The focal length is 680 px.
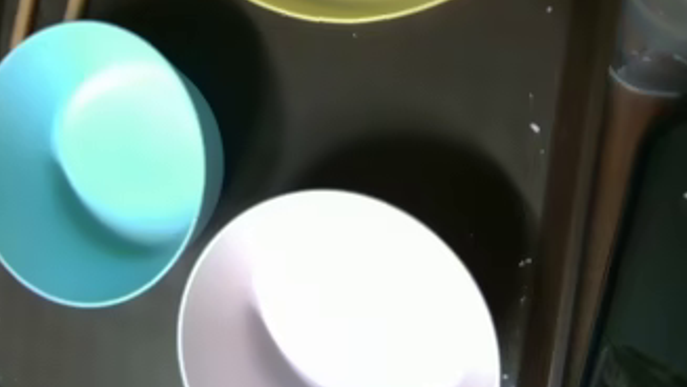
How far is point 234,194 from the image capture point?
306mm

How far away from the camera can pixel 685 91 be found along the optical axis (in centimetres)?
25.8

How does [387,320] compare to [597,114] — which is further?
[387,320]

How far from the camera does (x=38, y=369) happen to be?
0.34 metres

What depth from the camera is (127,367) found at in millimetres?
324

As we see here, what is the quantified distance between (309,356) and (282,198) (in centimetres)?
8.3

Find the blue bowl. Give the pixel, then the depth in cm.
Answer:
[95,158], 32.0 cm

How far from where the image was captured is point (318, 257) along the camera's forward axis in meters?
0.29

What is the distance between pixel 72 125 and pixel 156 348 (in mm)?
116

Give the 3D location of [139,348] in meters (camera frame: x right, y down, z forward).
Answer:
(-0.098, 0.074, 0.322)

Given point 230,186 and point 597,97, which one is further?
point 230,186

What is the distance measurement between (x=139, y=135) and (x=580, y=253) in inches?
7.67

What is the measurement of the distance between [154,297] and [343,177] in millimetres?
109

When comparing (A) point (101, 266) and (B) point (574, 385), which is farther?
(A) point (101, 266)

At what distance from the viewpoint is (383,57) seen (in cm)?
28.6

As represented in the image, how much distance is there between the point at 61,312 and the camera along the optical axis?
332 millimetres

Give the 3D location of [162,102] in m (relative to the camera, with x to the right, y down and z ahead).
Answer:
(-0.085, -0.043, 0.309)

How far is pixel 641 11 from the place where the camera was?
0.17 m
